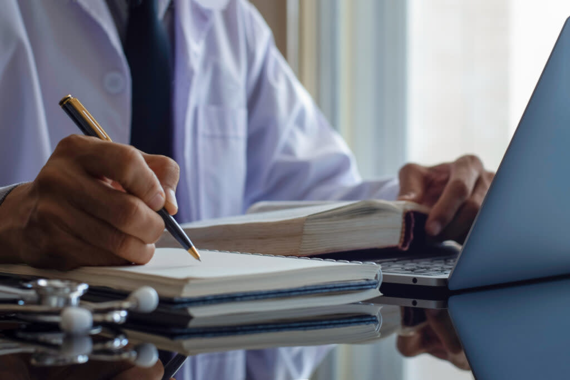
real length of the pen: 14.2 centimetres
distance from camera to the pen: 62.8 centimetres
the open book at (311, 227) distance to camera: 67.7 centimetres
